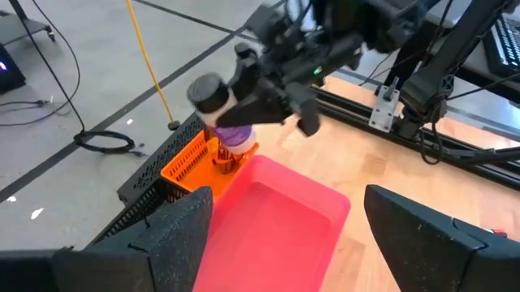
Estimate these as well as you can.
Operator: Estimate the distance between the fingertips and the orange basket at (x=188, y=161). Roughly is fine. Use a full sentence.
Robot: The separation between the fingertips and the orange basket at (x=188, y=161) measures 41 cm.
Operator: Quick one: lateral offset from the jaws to the purple-labelled jar at (x=231, y=134)? Roughly is fine. Use a full sentence.
Robot: The lateral offset of the purple-labelled jar at (x=231, y=134) from the gripper fingertips is 5 cm left.
